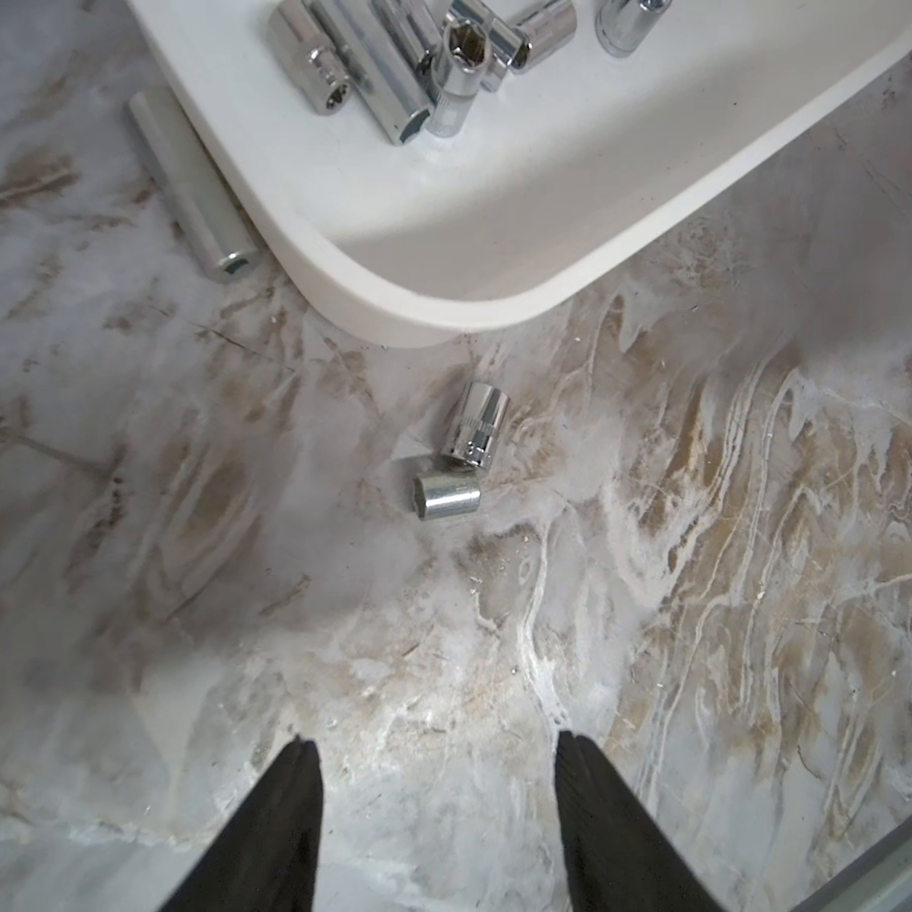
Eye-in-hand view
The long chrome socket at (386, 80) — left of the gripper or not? yes
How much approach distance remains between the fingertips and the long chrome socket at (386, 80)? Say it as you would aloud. fourteen centimetres
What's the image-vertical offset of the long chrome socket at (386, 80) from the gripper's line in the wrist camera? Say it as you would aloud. twelve centimetres up
